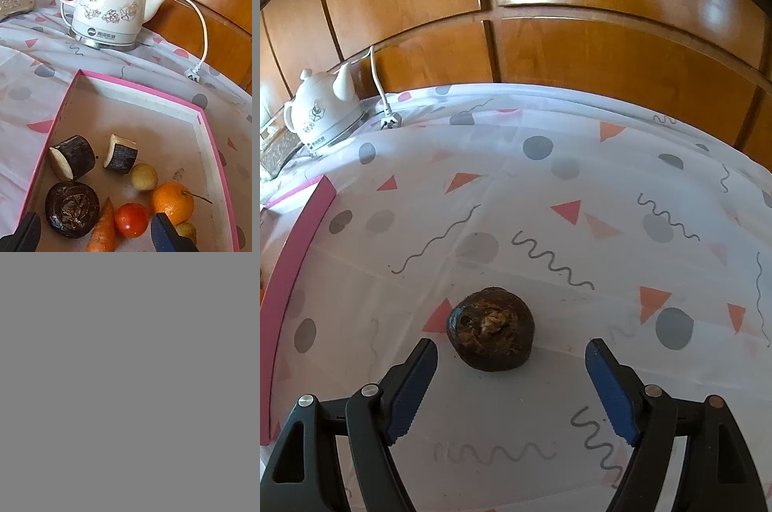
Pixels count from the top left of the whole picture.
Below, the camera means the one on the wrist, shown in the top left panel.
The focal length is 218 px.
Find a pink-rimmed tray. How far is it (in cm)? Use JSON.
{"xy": [144, 118], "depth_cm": 27.9}
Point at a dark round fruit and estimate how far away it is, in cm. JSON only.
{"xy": [72, 209], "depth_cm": 15.5}
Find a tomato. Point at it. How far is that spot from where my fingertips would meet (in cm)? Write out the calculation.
Where the fingertips would meet: at (94, 214), depth ≈ 13.1 cm
Tomato: at (131, 220), depth ≈ 15.9 cm
Forward = object depth − fingertip depth = 15.9 − 13.1 = 2.8 cm
Right of the fingertips ≈ 2.8 cm
Down from the fingertips ≈ 1.3 cm
Distance = √(forward² + right² + down²) = √(2.8² + 2.8² + 1.3²) = 4.2 cm
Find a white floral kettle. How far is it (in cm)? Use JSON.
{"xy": [109, 7], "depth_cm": 33.4}
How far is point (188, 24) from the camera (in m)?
0.413
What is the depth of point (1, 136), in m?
0.212
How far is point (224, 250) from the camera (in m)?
0.170
